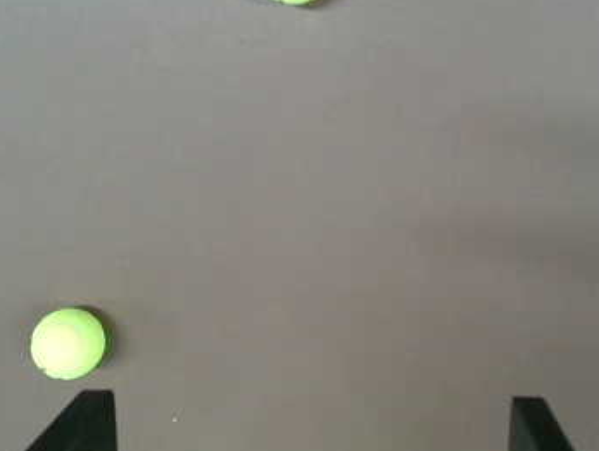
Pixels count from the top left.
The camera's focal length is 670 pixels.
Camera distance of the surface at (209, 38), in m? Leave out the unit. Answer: 0.600
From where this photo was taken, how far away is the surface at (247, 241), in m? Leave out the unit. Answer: 0.655
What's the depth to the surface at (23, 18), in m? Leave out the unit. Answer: 0.615
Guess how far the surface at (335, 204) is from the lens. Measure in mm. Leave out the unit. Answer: 633
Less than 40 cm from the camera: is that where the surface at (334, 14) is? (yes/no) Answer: No.
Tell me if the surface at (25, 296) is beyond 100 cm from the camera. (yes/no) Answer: No.
